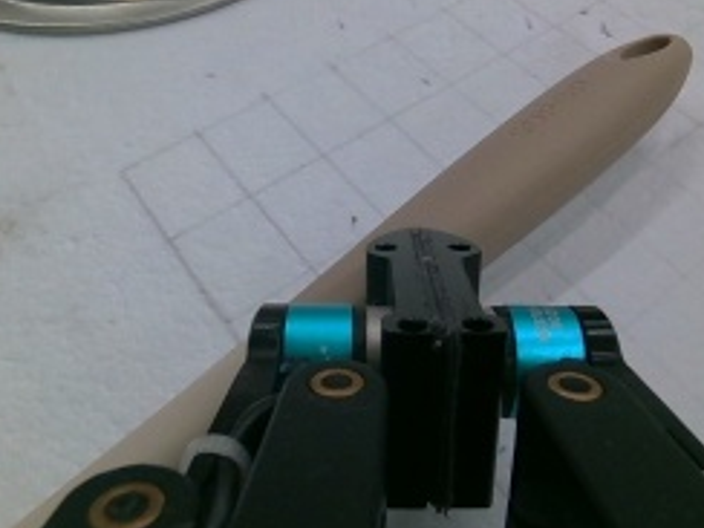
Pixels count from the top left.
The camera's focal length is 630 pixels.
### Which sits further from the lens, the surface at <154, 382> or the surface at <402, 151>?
I think the surface at <402, 151>.

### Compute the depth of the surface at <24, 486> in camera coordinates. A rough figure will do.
104 millimetres, roughly.

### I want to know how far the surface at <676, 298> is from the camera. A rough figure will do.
Approximately 124 millimetres.

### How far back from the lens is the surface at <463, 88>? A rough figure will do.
Looks like 157 millimetres.

